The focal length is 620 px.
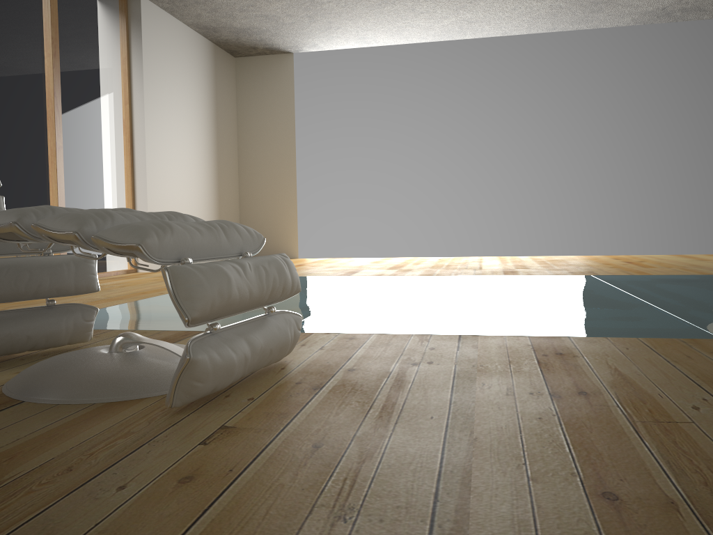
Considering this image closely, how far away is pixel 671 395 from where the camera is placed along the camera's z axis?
4.30 ft

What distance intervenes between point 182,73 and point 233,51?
49.4 inches

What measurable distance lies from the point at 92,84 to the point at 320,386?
4.43 metres

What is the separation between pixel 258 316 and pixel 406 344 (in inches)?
21.7

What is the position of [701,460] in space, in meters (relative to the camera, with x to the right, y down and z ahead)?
(0.53, 0.33, 0.95)

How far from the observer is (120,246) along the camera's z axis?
1.26m

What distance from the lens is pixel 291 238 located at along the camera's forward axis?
744cm

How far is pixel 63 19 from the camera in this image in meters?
4.65

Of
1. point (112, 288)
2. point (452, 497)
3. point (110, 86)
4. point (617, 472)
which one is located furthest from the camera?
point (110, 86)

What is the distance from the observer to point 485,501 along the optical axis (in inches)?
32.6

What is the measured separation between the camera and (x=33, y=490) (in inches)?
35.1

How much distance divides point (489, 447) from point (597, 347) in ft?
3.05

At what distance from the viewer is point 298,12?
19.5 ft

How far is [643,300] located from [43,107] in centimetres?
410

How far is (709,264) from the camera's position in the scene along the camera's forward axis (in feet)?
16.7

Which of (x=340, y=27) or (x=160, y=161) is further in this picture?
(x=340, y=27)

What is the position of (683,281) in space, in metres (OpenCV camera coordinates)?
(1.96, 0.20, 3.70)

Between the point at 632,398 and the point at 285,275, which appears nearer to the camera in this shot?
the point at 632,398

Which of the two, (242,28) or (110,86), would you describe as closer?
(110,86)

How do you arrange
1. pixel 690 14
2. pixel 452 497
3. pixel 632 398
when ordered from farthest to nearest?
1. pixel 690 14
2. pixel 632 398
3. pixel 452 497

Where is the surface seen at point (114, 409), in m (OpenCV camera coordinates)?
(-0.51, 0.34, 1.29)

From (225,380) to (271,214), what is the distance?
6.23m

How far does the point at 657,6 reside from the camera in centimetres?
601
